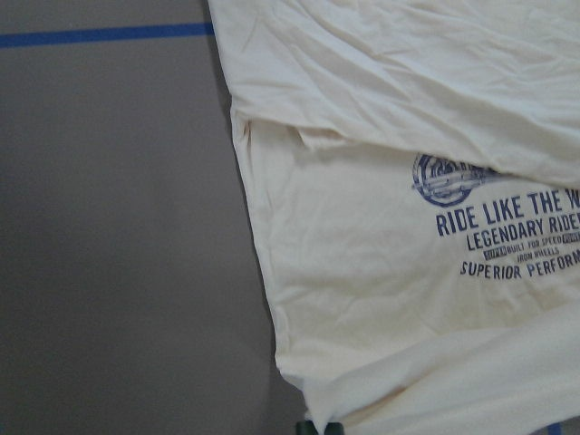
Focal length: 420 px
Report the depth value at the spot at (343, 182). Approximately 12.5 in.
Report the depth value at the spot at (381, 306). Approximately 12.3 in.
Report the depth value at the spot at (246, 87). Approximately 12.5 in.
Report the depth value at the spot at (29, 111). Approximately 12.0 in.
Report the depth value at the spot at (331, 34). Approximately 13.0 in.
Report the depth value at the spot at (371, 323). Approximately 12.2 in.
